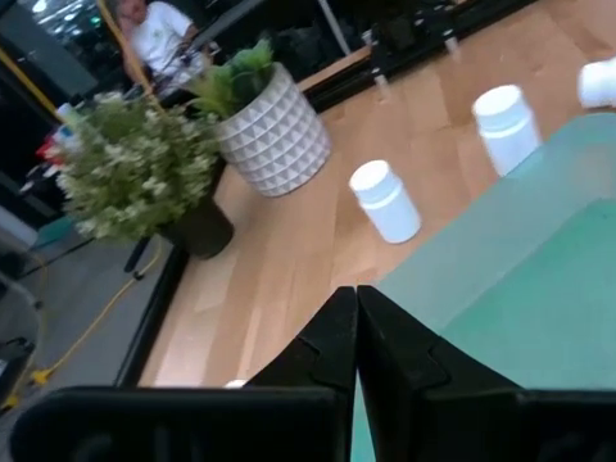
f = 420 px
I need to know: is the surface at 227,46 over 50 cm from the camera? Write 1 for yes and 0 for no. 1
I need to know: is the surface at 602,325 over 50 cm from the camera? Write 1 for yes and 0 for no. 0
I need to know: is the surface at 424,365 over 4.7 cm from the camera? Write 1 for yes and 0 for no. 1
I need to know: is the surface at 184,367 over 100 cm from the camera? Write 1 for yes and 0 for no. 0
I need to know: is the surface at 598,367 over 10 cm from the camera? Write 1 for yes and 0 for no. 1
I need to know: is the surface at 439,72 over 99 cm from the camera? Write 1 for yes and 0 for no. 0
